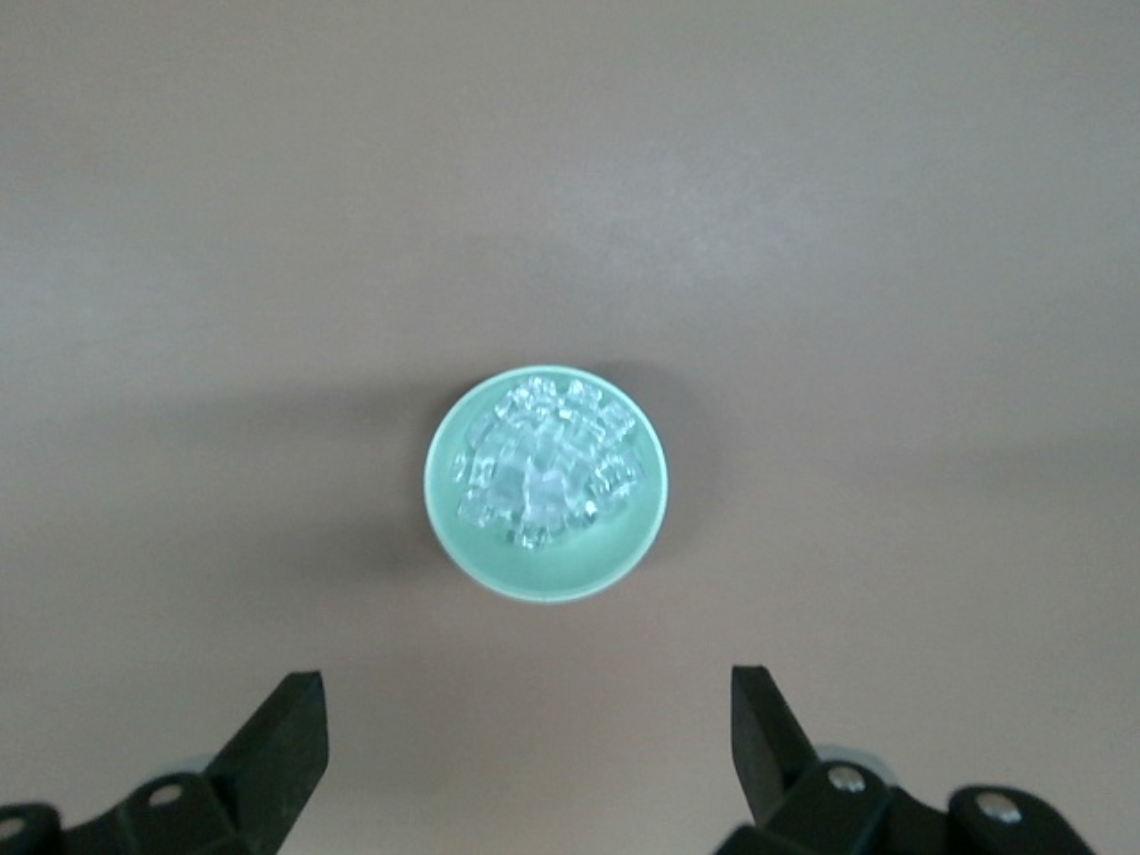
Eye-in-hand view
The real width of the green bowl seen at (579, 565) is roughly 13.5cm.
